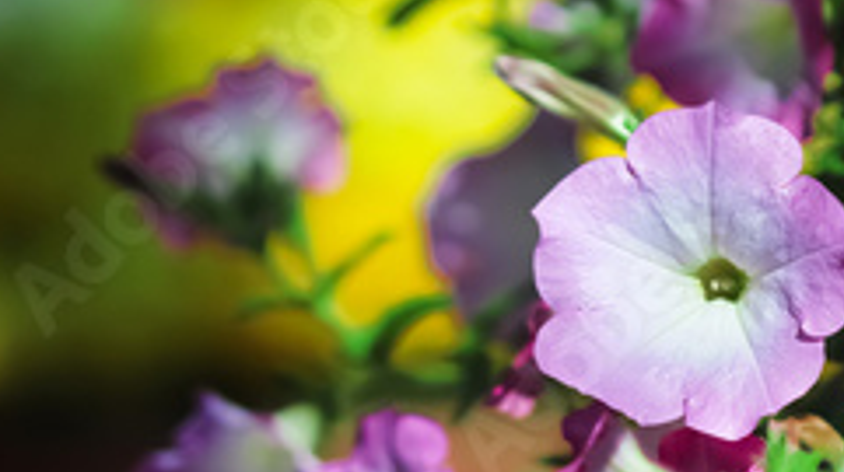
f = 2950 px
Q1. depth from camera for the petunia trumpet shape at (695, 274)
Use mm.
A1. Approx. 531 millimeters

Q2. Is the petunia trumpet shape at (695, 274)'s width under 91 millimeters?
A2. Yes

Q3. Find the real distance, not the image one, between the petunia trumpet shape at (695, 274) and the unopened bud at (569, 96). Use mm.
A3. Approx. 70 millimeters

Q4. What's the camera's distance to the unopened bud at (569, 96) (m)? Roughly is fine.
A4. Approx. 0.59 meters

